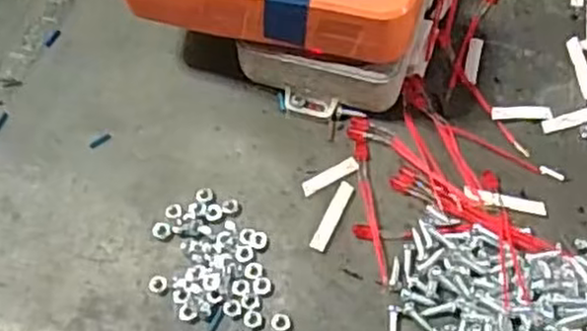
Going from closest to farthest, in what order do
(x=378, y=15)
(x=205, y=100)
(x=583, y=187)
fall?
(x=378, y=15)
(x=583, y=187)
(x=205, y=100)

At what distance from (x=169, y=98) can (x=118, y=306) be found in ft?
0.339

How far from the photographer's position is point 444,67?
0.338 m

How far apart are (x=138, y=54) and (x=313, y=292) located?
0.503 feet

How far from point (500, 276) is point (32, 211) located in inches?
7.88

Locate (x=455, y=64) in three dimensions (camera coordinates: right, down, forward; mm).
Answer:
(77, -48, 338)

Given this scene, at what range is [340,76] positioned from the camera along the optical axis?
1.018 ft

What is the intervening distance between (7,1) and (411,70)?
0.220 meters

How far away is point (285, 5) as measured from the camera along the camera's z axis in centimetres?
28.2

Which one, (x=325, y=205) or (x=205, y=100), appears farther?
(x=205, y=100)

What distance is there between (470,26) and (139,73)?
0.542 feet

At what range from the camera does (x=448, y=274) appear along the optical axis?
27.9 centimetres

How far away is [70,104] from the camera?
1.125ft

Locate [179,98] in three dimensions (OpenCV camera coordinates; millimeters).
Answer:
(-55, -32, 341)

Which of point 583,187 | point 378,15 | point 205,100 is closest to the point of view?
point 378,15

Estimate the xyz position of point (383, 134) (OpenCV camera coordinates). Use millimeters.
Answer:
(40, -14, 321)

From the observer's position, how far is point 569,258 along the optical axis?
0.282m

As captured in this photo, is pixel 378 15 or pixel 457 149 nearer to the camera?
pixel 378 15

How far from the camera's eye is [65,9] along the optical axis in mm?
377

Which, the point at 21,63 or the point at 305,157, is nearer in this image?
the point at 305,157

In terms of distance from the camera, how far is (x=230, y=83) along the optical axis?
1.129 feet

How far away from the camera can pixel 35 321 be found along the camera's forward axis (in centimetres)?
28.7

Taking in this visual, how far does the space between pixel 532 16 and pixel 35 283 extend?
26.5 centimetres
